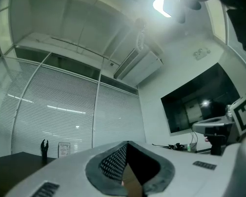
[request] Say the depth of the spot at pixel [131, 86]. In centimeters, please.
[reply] around 232.5 centimeters
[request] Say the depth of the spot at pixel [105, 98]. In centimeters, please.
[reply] around 156.2 centimeters
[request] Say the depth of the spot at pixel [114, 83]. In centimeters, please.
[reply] around 194.6 centimeters
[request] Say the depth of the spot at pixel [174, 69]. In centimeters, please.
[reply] around 154.8 centimeters
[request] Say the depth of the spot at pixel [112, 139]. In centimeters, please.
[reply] around 123.2 centimeters
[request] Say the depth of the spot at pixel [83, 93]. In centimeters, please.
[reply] around 131.3 centimeters
